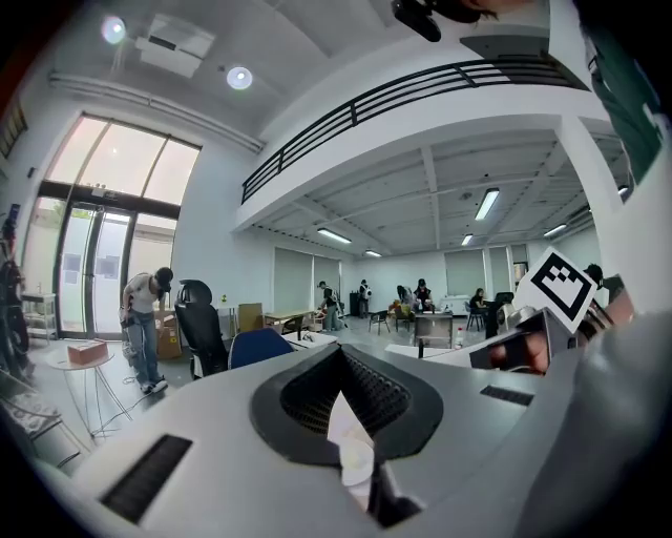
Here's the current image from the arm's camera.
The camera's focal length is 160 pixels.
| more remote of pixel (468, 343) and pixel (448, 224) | pixel (448, 224) |
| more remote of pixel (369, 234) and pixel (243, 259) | pixel (369, 234) |
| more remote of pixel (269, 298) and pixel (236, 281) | pixel (269, 298) |
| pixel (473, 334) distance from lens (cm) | 301 |
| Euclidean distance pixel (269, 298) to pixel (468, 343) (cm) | 465 |
